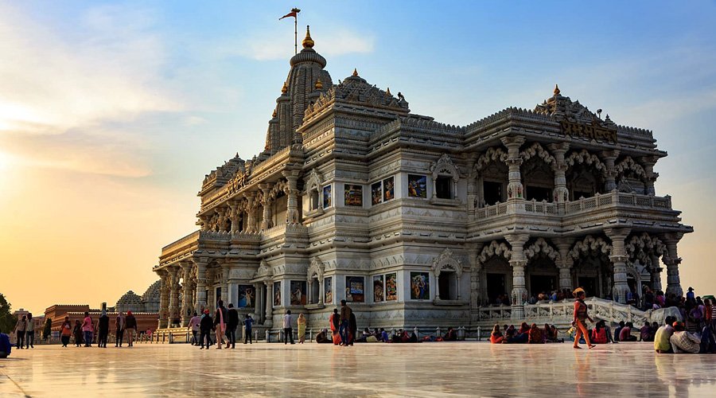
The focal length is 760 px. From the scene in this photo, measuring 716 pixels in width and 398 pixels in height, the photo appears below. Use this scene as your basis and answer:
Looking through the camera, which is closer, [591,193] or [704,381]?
[704,381]

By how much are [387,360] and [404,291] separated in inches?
856

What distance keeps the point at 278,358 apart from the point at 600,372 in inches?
317

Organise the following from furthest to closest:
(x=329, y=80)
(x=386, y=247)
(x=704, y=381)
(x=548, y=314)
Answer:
1. (x=329, y=80)
2. (x=386, y=247)
3. (x=548, y=314)
4. (x=704, y=381)

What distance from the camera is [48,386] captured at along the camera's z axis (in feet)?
29.7

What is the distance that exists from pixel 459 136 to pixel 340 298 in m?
10.2

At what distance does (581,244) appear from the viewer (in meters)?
34.8

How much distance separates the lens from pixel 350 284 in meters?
38.5

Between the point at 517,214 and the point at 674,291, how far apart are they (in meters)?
7.90

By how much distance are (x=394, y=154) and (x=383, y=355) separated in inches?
852

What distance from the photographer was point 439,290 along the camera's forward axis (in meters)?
37.1

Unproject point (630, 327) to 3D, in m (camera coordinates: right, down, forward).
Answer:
(9.35, 4.41, 26.02)

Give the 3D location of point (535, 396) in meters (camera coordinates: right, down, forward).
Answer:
(1.67, 1.85, 7.12)

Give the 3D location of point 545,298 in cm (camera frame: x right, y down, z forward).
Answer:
(828, 438, 3350)

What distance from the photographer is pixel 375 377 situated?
9.71 meters

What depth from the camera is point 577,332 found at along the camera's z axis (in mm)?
20062

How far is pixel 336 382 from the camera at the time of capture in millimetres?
9008

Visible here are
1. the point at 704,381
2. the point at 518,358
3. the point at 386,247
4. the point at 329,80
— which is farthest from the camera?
the point at 329,80

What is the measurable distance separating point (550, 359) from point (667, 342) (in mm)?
3866

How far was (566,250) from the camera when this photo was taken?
35375mm

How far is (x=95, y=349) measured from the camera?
1171 inches

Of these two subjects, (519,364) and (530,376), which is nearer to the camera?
(530,376)

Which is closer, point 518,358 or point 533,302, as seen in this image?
point 518,358
